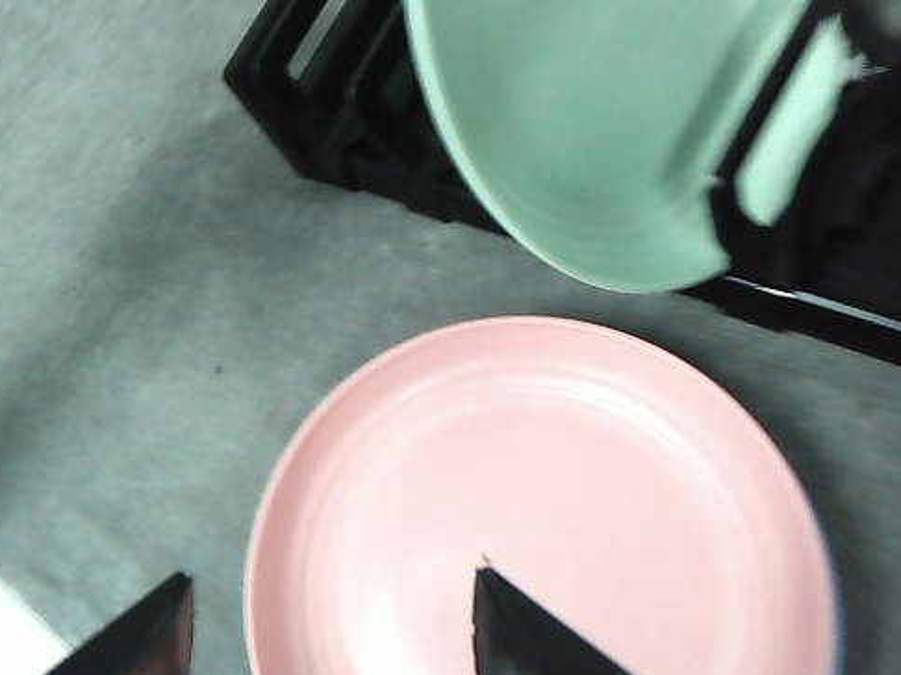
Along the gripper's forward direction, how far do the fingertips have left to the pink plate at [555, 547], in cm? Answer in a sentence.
Counting only the direction the gripper points, the pink plate at [555, 547] is ahead of the jaw tips by 17 cm.
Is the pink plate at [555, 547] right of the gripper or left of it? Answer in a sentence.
Relative to my fingers, the pink plate at [555, 547] is on my right.
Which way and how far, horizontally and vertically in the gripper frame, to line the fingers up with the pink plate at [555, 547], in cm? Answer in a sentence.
Aligning the claw with the pink plate at [555, 547] in the tool frame takes 9 cm right and 9 cm down.
